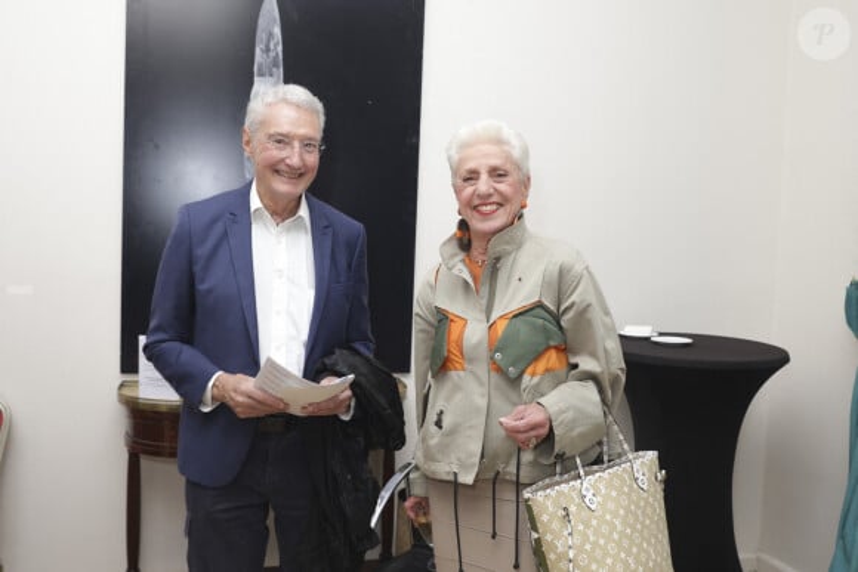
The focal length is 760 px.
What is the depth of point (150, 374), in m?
2.607
